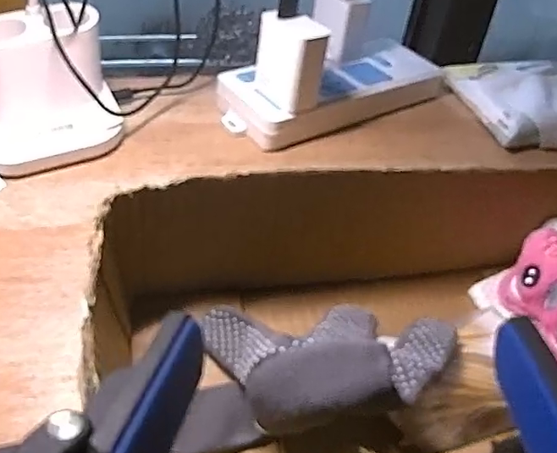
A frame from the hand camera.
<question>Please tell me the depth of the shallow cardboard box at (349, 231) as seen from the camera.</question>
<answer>Roughly 9.8 in</answer>
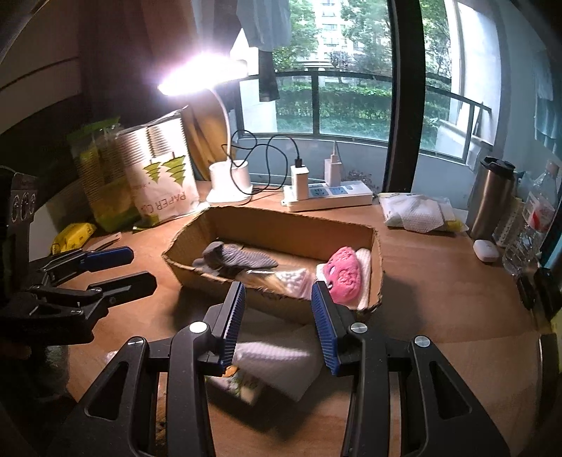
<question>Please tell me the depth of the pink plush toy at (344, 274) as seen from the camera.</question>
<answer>Roughly 9.1 in</answer>
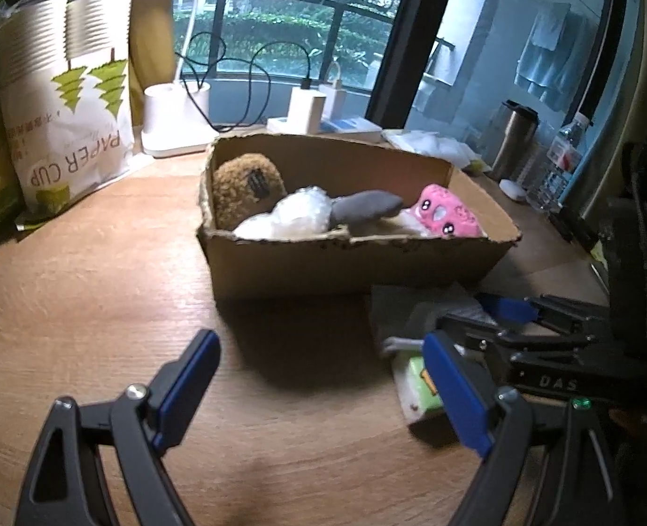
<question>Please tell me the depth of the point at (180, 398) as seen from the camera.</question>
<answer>Roughly 2.9 in</answer>
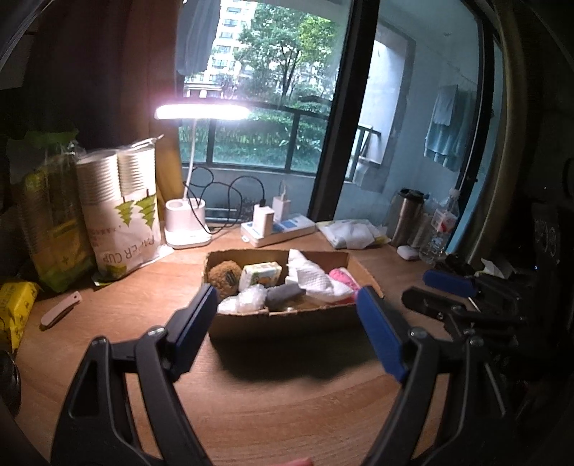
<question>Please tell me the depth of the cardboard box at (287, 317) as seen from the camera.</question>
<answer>Roughly 10.1 in</answer>
